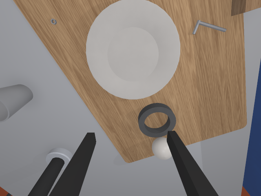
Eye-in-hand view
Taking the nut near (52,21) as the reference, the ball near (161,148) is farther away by 3.5 inches.
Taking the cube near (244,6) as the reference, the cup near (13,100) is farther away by 1.9 inches.
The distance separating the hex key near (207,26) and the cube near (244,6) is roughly 2.3 inches.
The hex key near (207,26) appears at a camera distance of 10.1 inches.
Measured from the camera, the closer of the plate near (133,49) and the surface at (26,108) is the plate near (133,49).
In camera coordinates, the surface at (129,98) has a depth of 12.4 inches.
